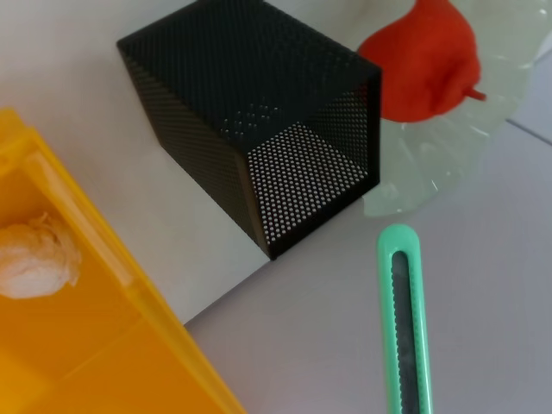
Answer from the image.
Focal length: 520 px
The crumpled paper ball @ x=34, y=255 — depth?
About 254 millimetres.

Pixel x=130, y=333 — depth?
About 371 millimetres.

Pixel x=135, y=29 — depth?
About 258 millimetres.

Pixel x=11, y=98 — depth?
About 239 millimetres.

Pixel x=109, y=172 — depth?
About 294 millimetres.

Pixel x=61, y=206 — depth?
About 194 millimetres.

